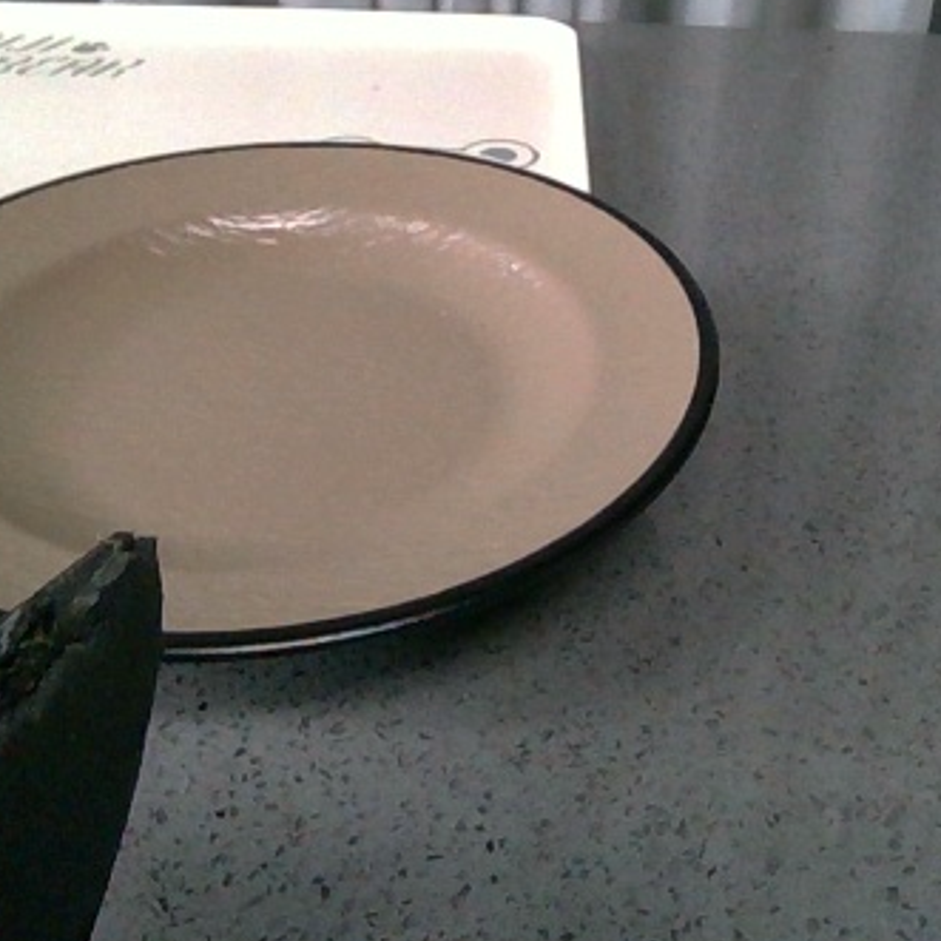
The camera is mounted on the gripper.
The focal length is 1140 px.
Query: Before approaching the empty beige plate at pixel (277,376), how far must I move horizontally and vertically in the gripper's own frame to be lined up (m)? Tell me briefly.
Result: Go 0.074 m to the left and 0.108 m down.
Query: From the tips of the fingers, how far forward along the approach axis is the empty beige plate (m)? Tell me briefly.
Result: The empty beige plate: 0.196 m.
